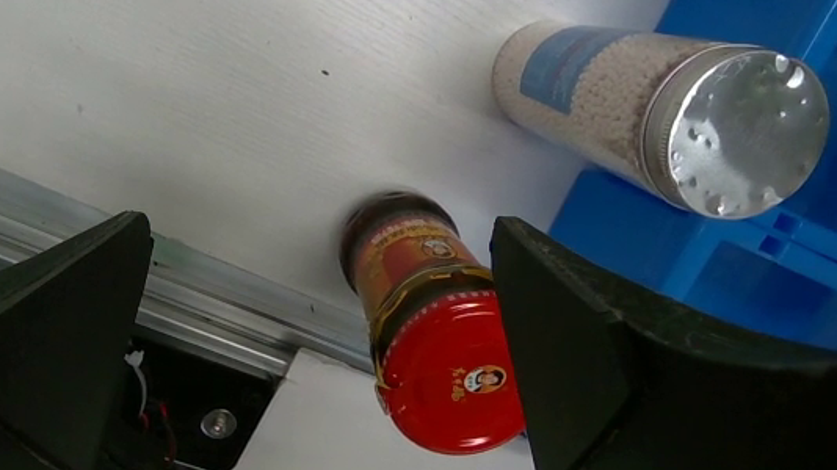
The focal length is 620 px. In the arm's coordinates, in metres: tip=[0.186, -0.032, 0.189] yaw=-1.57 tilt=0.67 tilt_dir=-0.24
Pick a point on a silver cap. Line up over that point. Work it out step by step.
Silver cap: at (735, 129)
Where the gripper would land: (269, 112)
Gap right in the image ≈ 0.138 m
Gap up in the image ≈ 0.015 m (measured parallel to the ground, though from here the point appears below the landing spot)
Image right, in the arm's axes = (cos(yaw), sin(yaw)) = (cos(-1.57), sin(-1.57)) = (0.001, -1.000)
Image up, in the arm's axes = (-sin(yaw), cos(yaw)) = (1.000, 0.001)
Move = gap right * image right + gap up * image up = 0.138 * (0.001, -1.000) + 0.015 * (1.000, 0.001) = (0.015, -0.138) m
New position = tip + move = (0.186, -0.032) + (0.015, -0.138) = (0.201, -0.170) m
Length of the move = sqrt(0.015^2 + (-0.138)^2) = 0.139 m
Already lined up (within 0.02 m)? 0.139 >= 0.02, so no
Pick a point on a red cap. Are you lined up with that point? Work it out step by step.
Red cap: at (450, 392)
Where the gripper would land: (269, 112)
Gap right in the image ≈ 0.054 m
Gap up in the image ≈ -0.083 m
Image right, in the arm's axes = (cos(yaw), sin(yaw)) = (cos(-1.57), sin(-1.57)) = (0.001, -1.000)
Image up, in the arm's axes = (-sin(yaw), cos(yaw)) = (1.000, 0.001)
Move = gap right * image right + gap up * image up = 0.054 * (0.001, -1.000) + (-0.083) * (1.000, 0.001) = (-0.083, -0.054) m
New position = tip + move = (0.186, -0.032) + (-0.083, -0.054) = (0.103, -0.086) m
Length of the move = sqrt((-0.083)^2 + (-0.054)^2) = 0.099 m
Lined up (within 0.02 m)? 0.099 >= 0.02, so no
